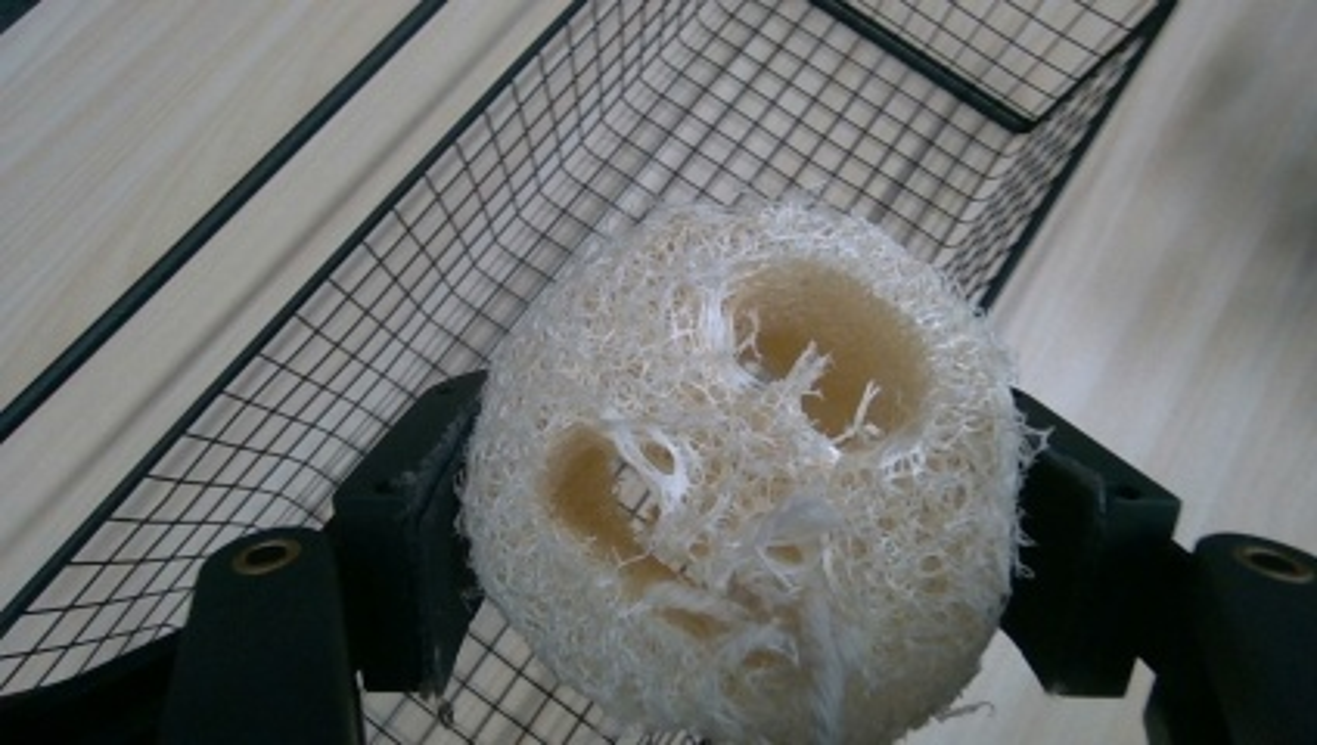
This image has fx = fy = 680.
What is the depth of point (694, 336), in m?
0.072
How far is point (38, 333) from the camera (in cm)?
24.3
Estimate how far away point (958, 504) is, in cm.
6.8
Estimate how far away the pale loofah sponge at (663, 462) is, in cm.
7.2
